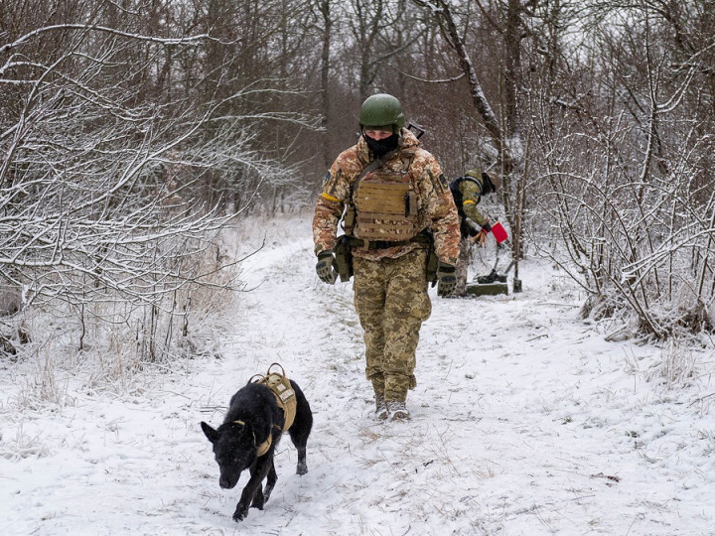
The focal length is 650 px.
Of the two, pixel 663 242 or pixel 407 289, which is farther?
pixel 663 242

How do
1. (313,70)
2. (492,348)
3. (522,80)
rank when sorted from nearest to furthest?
(492,348) < (522,80) < (313,70)

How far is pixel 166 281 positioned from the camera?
678 centimetres

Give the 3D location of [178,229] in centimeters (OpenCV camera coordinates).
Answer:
(-153, -33, 550)

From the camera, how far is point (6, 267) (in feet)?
19.1

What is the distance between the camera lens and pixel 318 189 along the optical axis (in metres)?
30.2

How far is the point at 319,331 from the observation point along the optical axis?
825 cm

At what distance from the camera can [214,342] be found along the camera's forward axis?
7.48 meters

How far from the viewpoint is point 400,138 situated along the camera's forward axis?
4680 millimetres

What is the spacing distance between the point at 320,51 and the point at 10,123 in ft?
75.3

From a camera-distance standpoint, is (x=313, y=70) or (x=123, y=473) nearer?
(x=123, y=473)

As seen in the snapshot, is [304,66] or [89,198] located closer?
[89,198]

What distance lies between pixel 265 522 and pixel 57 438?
1675mm

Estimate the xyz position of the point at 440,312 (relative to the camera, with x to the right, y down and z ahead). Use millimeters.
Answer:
(1150, 616, 9179)

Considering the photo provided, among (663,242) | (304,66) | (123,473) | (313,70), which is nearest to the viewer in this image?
(123,473)

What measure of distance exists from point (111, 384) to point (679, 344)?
4642mm

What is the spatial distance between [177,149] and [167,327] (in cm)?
594

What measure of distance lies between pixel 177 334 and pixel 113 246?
1.63m

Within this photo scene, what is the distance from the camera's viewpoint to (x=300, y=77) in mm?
20930

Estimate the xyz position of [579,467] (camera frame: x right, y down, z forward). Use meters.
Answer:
(1.21, 1.09, 3.64)

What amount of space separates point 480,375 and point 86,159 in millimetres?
5169

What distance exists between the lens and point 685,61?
27.6ft

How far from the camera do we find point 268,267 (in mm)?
14001
